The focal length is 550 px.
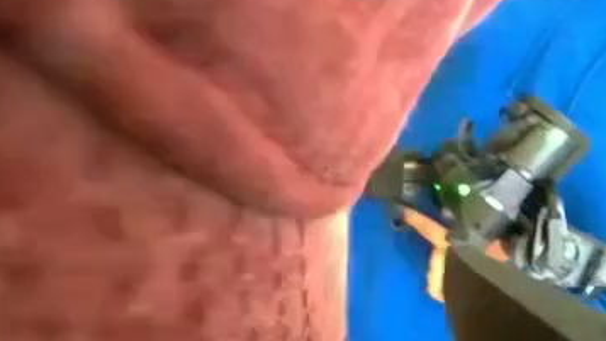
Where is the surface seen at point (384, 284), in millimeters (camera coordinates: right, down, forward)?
(105, 147, 714)

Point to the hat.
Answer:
(46, 156)

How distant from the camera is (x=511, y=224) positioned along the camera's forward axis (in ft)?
1.708

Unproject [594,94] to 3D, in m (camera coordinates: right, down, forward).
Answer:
(0.324, -0.085, 0.618)

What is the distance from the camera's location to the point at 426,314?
689 millimetres

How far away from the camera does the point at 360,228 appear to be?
741mm

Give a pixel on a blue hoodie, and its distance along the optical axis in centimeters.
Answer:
[588,87], 62.2 centimeters

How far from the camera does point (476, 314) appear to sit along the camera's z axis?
0.311 ft

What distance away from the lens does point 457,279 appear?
0.336ft

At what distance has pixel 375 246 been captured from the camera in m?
0.725

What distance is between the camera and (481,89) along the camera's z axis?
66.3 cm

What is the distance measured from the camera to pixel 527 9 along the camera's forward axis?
66.1cm
